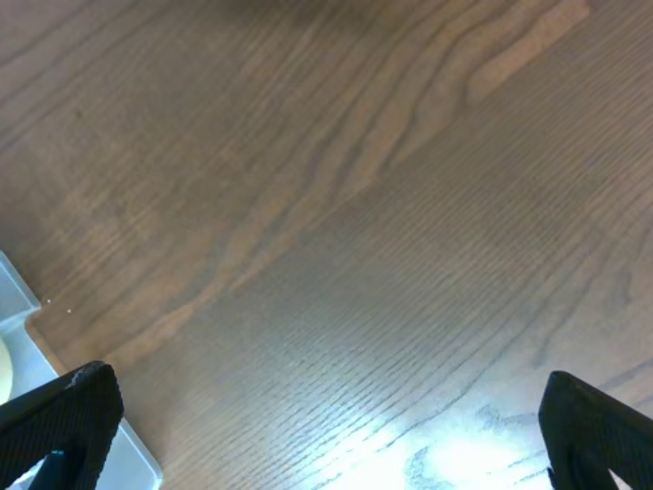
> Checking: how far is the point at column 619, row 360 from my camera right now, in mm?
Approximately 314 millimetres.
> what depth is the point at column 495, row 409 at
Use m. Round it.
Estimated at 0.32 metres.
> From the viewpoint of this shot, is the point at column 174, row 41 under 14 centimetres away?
Nope.
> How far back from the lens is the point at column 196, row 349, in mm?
Estimated at 334 millimetres.
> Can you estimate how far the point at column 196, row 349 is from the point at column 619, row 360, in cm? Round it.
That's roughly 31 centimetres.
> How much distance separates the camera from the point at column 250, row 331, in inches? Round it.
It's 13 inches away.
